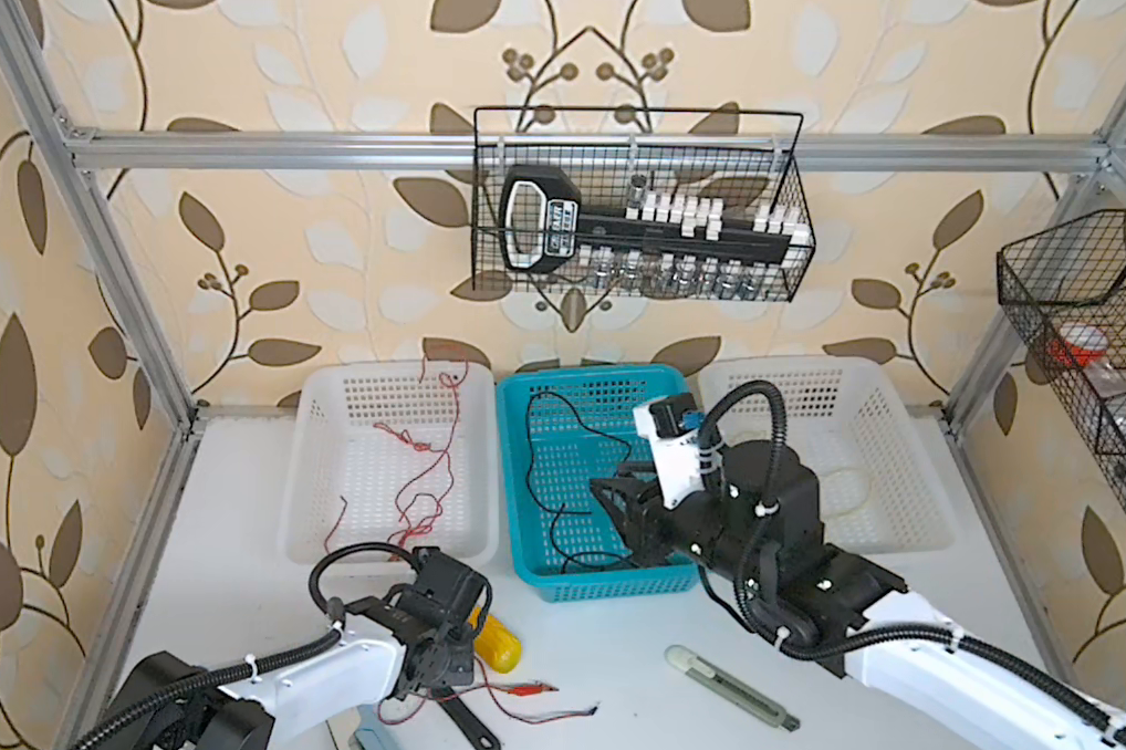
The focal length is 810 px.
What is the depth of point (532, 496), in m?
1.120
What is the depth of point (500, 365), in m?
1.189
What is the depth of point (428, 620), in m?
0.730
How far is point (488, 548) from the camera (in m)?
0.949
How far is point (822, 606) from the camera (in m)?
0.579
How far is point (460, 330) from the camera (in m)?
1.131
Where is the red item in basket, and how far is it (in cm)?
(1082, 356), 82.2 cm
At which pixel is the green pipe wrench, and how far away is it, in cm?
(489, 746), 89.8 cm
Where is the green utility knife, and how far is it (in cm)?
(678, 656), 96.4 cm
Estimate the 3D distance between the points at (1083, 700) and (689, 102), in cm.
71.7
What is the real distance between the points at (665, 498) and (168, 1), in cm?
72.0
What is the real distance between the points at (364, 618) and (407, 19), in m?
0.616
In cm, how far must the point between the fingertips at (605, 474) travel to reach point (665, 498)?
10.5
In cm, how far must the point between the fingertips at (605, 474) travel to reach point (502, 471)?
26.0
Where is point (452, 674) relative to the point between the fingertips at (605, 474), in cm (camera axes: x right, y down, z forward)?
-15.1, 20.6, 6.1
